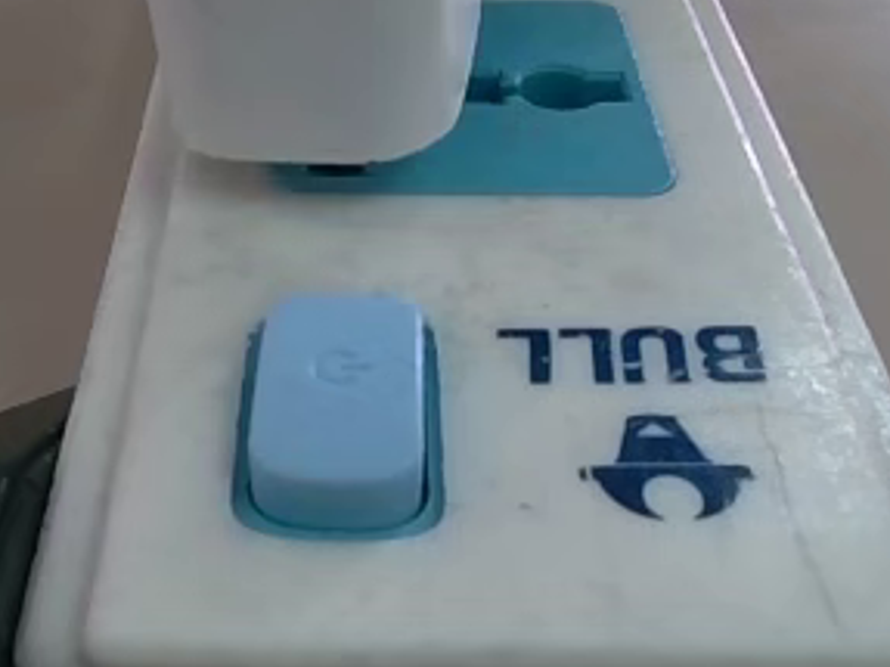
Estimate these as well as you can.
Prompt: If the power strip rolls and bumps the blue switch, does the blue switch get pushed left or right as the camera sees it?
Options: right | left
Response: left

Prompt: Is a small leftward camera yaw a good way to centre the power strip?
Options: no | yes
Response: no

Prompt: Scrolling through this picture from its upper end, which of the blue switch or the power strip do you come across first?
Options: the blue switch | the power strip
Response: the blue switch

